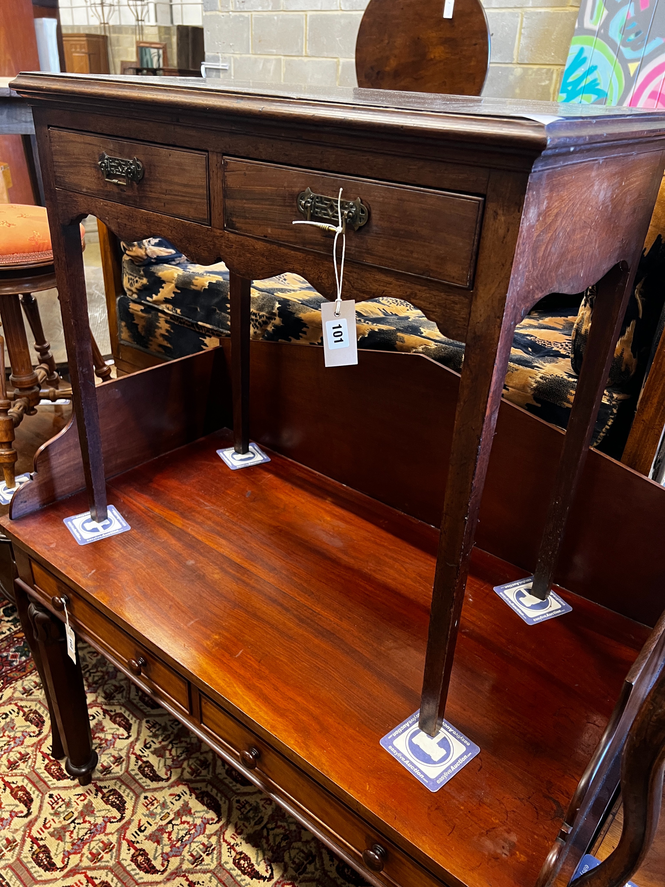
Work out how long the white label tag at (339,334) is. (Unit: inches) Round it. around 3 inches
